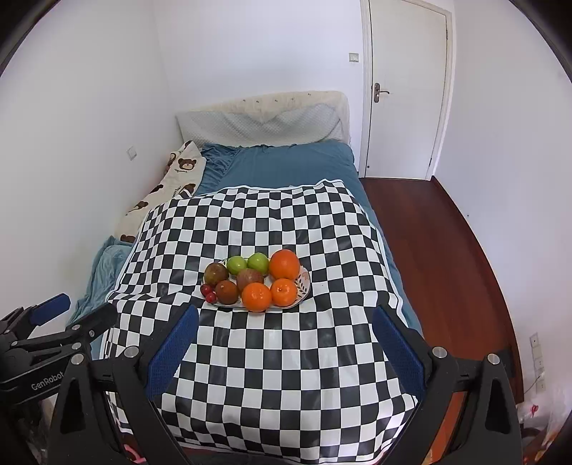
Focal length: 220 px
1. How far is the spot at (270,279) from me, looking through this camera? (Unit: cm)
Maybe 56.1 cm.
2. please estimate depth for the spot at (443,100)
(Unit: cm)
137.1 cm.
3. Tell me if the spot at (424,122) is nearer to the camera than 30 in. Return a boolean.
False
